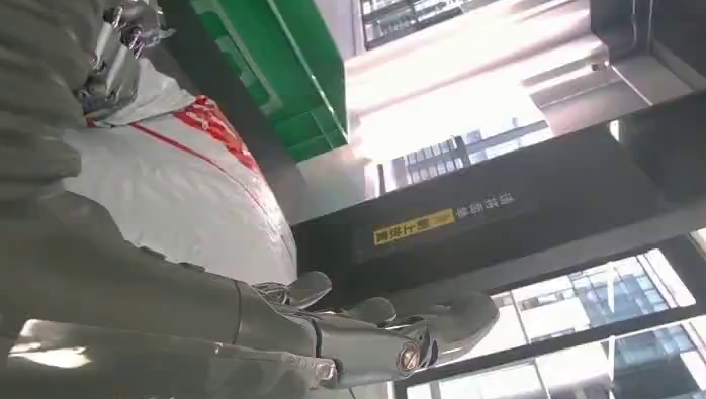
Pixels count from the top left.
Is it more than 90 cm from the camera to point column 472, row 263? Format: JSON
Answer:
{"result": false}
Please estimate how far point column 506, row 240 lies from point column 265, row 74. (in centimetres) No need to be exact. Format: JSON
Answer:
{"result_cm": 40}
Which is further into the scene, point column 265, row 74 or point column 622, row 12? Format: JSON
Answer:
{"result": "point column 622, row 12"}
Give the depth of point column 506, row 240 relative to the camera. (in centimetres) No need to be exact. Format: JSON
Answer:
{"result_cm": 41}
how far away is point column 206, row 5 from the camera in this shot
(in centimetres) No need to be exact. Format: JSON
Answer:
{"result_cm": 54}
Measure the straight-line distance from point column 472, row 263 to point column 686, row 133. (in centimetres) No need to be exact. Format: JSON
Answer:
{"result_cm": 24}
Can you tell how far point column 686, row 133 is from the camera in centimetres? No need to be exact. Format: JSON
Answer:
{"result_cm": 40}
